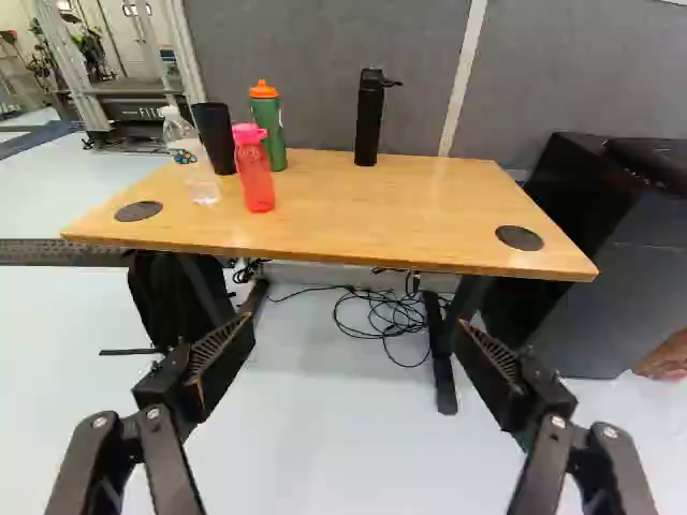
Operator: please estimate depth for the pink bottle located at (251, 156)
Tell me briefly.
Robot: 0.523 metres from the camera.
Operator: Report the depth value at the green bottle located at (265, 107). Tell me briefly.
Robot: Approximately 0.664 metres.
Operator: How much is the width of the pink bottle located at (251, 156)? Tell me briefly.
Robot: 0.065 metres
Operator: distance between the black cup located at (210, 115) and the black bottle located at (373, 81)? Tell me briefly.
Robot: 0.430 metres
